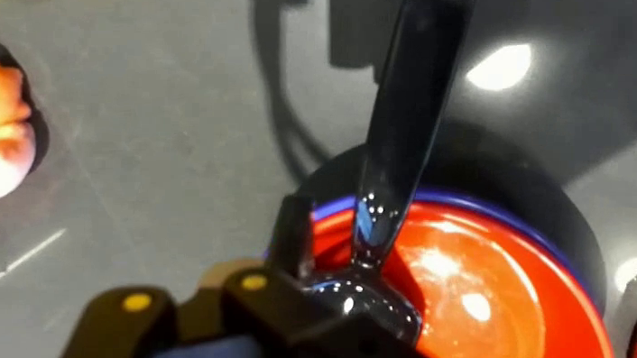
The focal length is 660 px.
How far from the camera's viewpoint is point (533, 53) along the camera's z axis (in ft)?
0.788

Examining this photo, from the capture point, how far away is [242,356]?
0.113 m

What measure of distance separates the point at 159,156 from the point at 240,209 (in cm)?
4.2

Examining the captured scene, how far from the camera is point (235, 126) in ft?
0.917

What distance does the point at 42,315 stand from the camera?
347 millimetres

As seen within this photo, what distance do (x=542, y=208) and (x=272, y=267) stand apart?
0.567 feet

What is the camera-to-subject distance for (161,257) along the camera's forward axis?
1.036 ft

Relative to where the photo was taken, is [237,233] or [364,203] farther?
[237,233]

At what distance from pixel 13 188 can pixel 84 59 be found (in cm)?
6.3

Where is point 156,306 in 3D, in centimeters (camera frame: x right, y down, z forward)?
(-2.6, 2.0, 10.9)

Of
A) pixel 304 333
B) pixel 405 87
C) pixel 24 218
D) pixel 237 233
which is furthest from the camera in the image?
pixel 24 218

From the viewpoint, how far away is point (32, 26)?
0.282 meters

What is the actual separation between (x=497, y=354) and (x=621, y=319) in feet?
0.186

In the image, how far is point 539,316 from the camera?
0.254 meters

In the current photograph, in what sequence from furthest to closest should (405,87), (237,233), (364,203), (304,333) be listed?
(237,233)
(364,203)
(405,87)
(304,333)

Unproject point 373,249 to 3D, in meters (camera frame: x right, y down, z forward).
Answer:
(0.019, 0.024, 0.225)

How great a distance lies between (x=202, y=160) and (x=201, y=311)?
17.8 centimetres

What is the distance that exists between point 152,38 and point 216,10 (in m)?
0.030

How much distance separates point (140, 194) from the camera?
30.4 cm

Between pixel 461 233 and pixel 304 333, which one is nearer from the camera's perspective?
pixel 304 333

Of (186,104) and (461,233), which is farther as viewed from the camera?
(186,104)

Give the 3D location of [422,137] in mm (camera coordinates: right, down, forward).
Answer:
(32, -13, 202)

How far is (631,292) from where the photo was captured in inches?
10.67
